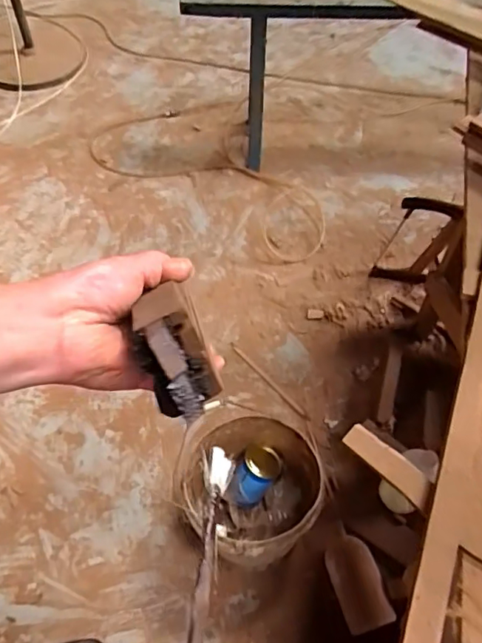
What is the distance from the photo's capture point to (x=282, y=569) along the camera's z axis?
1.121 meters

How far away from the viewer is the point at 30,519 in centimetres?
119.2

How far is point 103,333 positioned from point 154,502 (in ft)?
3.207

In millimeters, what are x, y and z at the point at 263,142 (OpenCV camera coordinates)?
(79, -619, 1879)

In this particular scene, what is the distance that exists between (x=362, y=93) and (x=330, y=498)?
1585 millimetres

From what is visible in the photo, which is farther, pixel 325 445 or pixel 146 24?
pixel 146 24

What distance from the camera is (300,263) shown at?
159.6 centimetres

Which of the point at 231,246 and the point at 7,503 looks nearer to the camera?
the point at 7,503

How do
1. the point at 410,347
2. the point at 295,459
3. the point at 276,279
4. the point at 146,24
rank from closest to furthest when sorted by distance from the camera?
the point at 295,459 → the point at 410,347 → the point at 276,279 → the point at 146,24

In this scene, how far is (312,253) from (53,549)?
1037mm

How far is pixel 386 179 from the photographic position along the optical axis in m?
1.822

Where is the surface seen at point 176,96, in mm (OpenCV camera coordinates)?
(-242, -842, 2047)

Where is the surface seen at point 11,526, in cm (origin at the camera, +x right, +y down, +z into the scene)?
(-50.7, 45.3, 117.9)

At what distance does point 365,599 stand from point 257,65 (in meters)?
1.530

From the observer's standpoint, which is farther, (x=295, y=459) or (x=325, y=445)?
(x=325, y=445)

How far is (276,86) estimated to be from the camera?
6.879 feet

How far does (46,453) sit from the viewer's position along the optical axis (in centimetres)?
126.1

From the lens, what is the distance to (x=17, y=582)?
1119mm

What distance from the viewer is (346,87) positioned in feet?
6.977

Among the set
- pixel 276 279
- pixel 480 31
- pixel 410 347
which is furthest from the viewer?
pixel 276 279

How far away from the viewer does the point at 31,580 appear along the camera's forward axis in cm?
112.5

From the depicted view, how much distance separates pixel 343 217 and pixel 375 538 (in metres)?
0.989

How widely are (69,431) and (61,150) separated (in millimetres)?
1041
